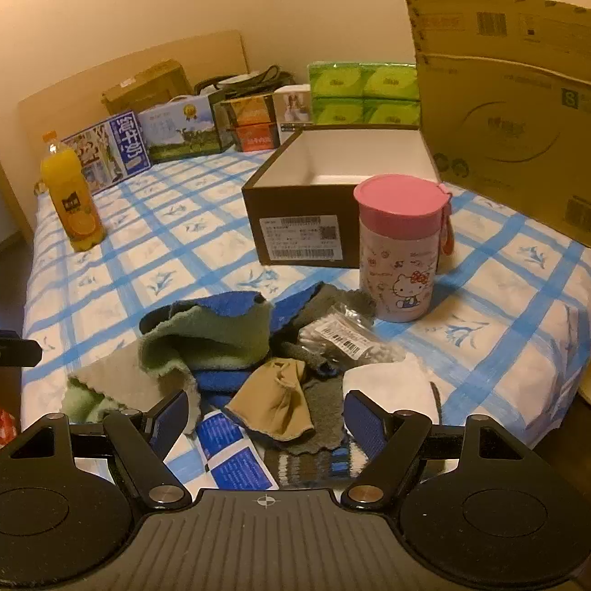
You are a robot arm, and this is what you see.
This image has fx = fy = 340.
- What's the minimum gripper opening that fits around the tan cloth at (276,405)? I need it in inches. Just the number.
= 2.5
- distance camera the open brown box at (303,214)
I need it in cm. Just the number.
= 40.1
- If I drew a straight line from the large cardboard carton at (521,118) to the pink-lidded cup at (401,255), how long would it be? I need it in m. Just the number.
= 0.395
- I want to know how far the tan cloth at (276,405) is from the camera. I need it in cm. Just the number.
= 24.9
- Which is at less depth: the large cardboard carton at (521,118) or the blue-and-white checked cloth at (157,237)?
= large cardboard carton
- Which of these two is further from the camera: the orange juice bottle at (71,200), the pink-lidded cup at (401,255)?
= orange juice bottle
